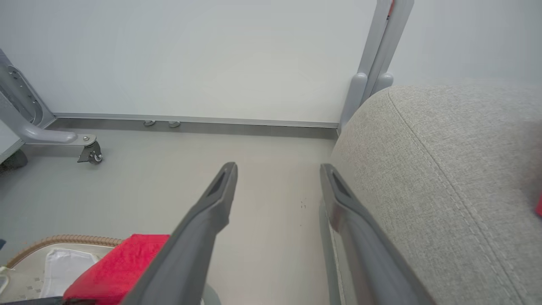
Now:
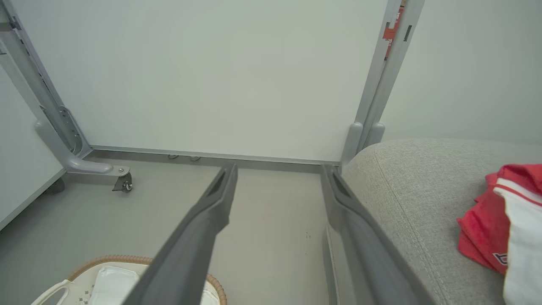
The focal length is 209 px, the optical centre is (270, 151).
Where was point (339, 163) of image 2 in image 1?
[338, 125]
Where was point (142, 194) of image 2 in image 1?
[114, 165]
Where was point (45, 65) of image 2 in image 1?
out of view
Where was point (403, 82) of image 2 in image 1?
[418, 20]
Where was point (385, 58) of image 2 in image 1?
out of view
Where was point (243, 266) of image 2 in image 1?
[229, 241]
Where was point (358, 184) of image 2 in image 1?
[367, 136]
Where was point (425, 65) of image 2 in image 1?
out of view
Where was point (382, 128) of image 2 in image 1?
[390, 80]
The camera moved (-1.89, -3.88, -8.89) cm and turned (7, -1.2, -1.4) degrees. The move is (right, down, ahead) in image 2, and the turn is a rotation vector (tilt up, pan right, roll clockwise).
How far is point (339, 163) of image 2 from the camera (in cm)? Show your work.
Match in image 1: (338, 125)
Lens distortion: small
Without the rotation = (338, 125) rotated by (-7, 1.2, 1.4) degrees = (343, 152)
Shift in y = 152 − 163 = -11 px
Pixels from centre = 152 − 151 = 1 px
Depth = (focal length × move down − pixels from centre × move ahead) / shift = (209 × (-3.88) − 1 × (-8.89)) / (-11) = (-810.92 − (-8.89)) / (-11) = -802.03 / (-11) = 72.9 cm
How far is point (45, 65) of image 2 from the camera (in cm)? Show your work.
Match in image 1: out of view, so can't triangulate
Estimated depth ≈ 59.0 cm
